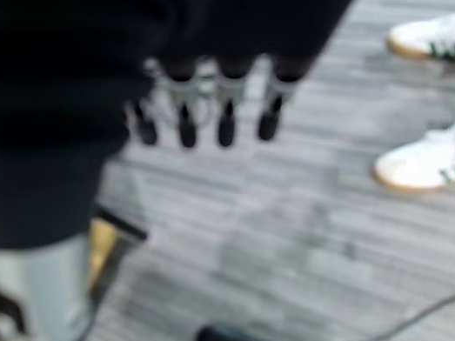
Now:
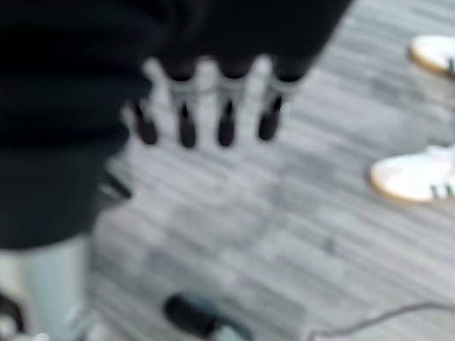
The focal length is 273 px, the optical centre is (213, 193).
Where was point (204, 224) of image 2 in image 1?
[220, 251]
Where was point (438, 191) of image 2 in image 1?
[448, 175]
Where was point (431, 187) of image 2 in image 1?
[441, 172]
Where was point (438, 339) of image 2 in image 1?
out of view
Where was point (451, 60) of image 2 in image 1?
[432, 43]
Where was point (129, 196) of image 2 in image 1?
[145, 237]
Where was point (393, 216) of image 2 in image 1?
[409, 208]
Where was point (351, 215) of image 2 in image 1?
[365, 215]
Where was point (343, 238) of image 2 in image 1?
[362, 240]
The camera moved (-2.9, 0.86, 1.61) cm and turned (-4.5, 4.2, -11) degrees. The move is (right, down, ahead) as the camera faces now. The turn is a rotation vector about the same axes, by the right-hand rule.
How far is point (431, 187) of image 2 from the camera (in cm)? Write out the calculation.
In image 1: (441, 172)
Lens distortion: small
Without the rotation = (441, 172) rotated by (4.5, -4.2, 11) degrees = (411, 192)
Parallax in x = 411 - 431 = -20 px
Pixels from centre = 411 - 213 = 198 px
Depth = (focal length * move right - pixels from centre * move ahead) / parallax = (273 * (-2.9) - 198 * 1.61) / (-20) = (-791.7 - 318.78) / (-20) = -1110.48 / (-20) = 55.5 cm
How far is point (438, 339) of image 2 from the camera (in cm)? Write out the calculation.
In image 1: out of view, so can't triangulate
Depth by eye: about 50.0 cm
